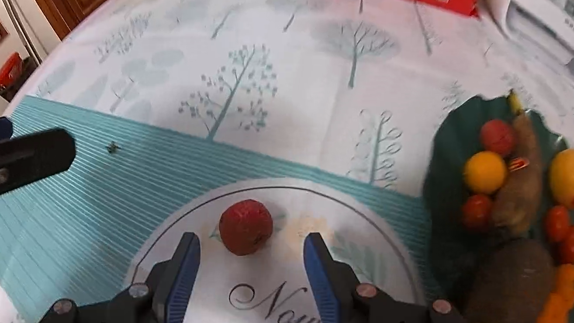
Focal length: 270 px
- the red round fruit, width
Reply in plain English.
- About 3 centimetres across.
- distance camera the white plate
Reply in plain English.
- I'd say 15 centimetres.
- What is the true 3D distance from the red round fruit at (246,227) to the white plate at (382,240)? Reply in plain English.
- Straight line: 9 centimetres.
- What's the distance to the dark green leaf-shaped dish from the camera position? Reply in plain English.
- 15 centimetres.
